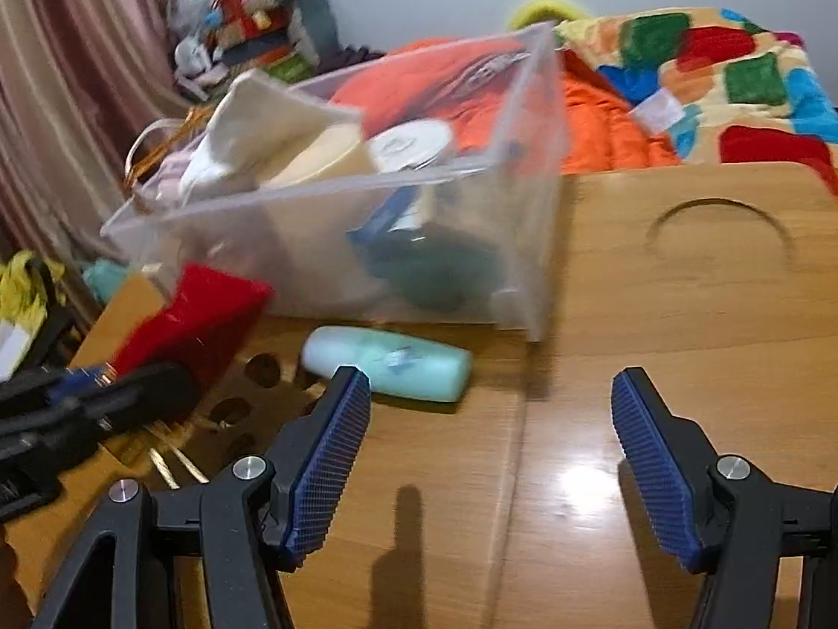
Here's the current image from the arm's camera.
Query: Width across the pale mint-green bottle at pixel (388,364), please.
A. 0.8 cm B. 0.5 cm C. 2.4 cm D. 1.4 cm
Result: C. 2.4 cm
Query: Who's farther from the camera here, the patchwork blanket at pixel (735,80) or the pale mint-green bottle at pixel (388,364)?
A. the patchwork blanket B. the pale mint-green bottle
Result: A. the patchwork blanket
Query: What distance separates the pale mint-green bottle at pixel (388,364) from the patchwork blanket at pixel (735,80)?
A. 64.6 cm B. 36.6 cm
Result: A. 64.6 cm
